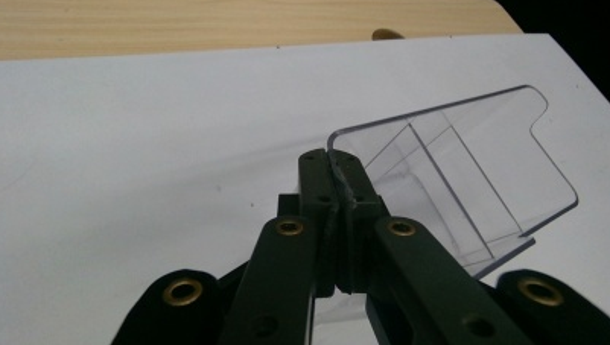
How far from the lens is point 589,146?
34.2cm

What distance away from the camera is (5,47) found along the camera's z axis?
0.688 ft

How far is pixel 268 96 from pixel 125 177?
10.8 centimetres

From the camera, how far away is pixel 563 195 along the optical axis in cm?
29.2

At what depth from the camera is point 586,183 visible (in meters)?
0.312

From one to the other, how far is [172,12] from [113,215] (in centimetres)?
17.8

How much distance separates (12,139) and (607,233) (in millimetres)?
440

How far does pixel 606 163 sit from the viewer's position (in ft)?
1.110

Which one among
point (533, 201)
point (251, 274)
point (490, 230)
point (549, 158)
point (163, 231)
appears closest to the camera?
point (251, 274)

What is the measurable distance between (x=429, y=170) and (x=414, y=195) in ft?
0.092

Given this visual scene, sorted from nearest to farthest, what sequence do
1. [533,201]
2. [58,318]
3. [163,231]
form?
1. [58,318]
2. [163,231]
3. [533,201]

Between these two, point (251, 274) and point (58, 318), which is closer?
point (251, 274)

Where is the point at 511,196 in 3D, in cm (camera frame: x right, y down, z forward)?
(17.0, 2.0, 27.0)

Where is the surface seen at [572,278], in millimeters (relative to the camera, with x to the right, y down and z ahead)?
(204, 81, 250)

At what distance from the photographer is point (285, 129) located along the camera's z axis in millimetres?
227

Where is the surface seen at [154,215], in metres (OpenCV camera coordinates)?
(-0.080, 0.023, 0.175)

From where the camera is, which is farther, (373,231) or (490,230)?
(490,230)

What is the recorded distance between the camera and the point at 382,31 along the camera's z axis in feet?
1.141

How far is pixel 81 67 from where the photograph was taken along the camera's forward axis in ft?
0.658

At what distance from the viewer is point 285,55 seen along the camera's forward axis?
0.258 m

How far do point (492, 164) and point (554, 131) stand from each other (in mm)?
115

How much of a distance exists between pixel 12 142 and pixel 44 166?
0.069 feet

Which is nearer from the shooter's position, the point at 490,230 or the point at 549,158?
the point at 490,230
